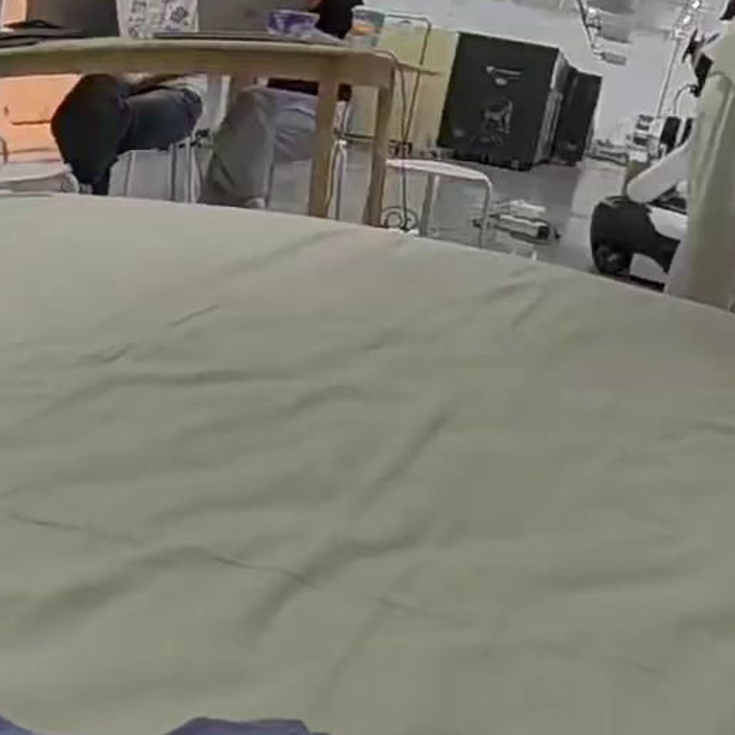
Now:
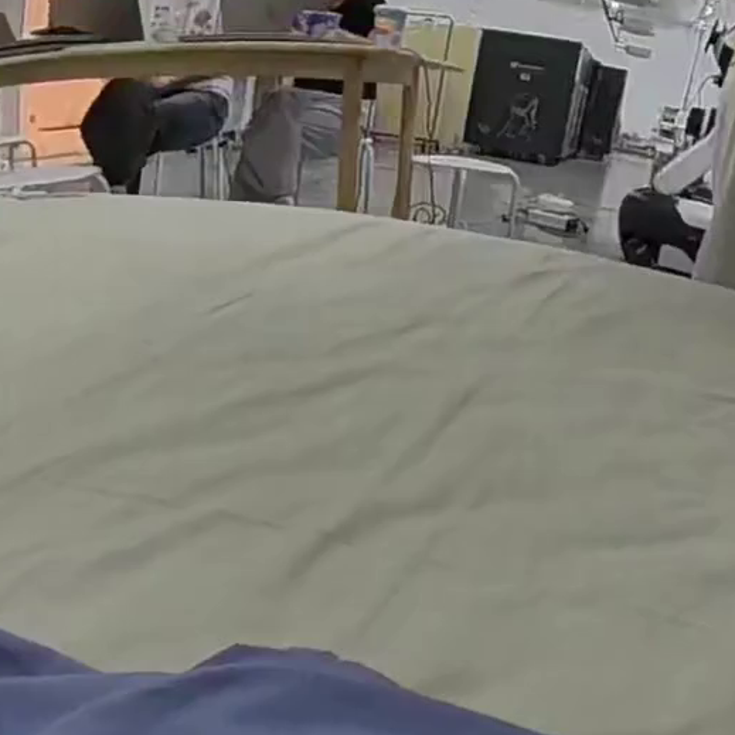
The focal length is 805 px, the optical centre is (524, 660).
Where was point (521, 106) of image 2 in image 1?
[496, 111]
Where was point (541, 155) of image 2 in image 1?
[514, 160]
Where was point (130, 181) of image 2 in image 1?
[99, 181]
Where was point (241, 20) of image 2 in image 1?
[218, 18]
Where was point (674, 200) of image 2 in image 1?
[647, 209]
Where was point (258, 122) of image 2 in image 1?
[231, 122]
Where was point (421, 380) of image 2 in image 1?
[392, 402]
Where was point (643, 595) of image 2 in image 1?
[622, 642]
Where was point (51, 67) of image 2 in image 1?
[25, 61]
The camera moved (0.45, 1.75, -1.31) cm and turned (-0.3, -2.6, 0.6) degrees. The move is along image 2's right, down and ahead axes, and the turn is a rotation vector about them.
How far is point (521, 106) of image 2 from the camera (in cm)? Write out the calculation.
Match in image 1: (496, 111)
Lens distortion: too large to triangulate
Depth by eye ~ 618.6 cm
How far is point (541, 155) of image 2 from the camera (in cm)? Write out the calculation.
Match in image 1: (514, 160)
Lens distortion: too large to triangulate
Depth by eye ~ 638.4 cm
